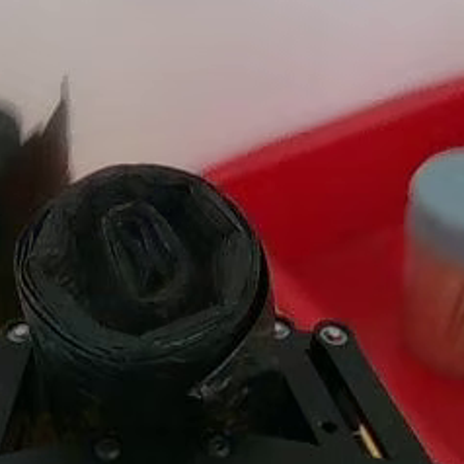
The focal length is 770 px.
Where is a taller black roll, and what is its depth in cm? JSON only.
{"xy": [143, 279], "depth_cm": 13.0}
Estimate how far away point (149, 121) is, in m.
0.39
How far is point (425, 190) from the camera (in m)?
0.34
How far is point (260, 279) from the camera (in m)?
0.13
